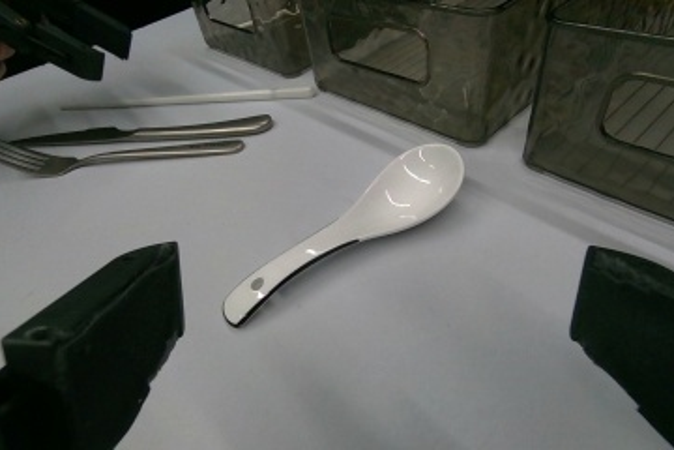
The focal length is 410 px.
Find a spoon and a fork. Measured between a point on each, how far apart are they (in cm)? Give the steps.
Spoon: at (412, 190), depth ≈ 20.8 cm
Fork: at (36, 164), depth ≈ 30.2 cm
Gap across the image ≈ 26.4 cm
Depth gap = 30.2 - 20.8 = 9.4 cm
Straight-line distance = √(gap across the image² + depth gap²) = √(26.4² + 9.4²) = 28.0 cm
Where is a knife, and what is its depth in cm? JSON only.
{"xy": [251, 126], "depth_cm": 29.0}
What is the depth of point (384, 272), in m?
0.18
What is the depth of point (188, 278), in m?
0.20
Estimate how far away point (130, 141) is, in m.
0.31
